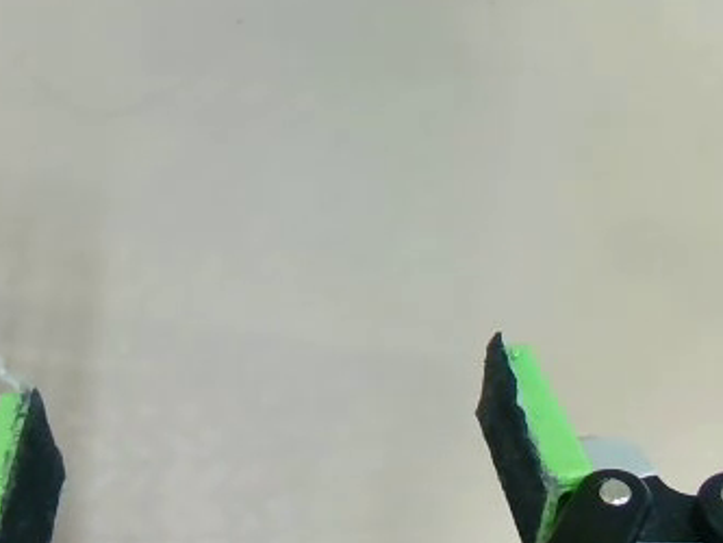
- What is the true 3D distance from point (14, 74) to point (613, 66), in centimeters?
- About 23.8 cm.
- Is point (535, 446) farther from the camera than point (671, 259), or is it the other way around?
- Point (671, 259).
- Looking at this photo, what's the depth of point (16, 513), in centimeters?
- About 10.6 cm.
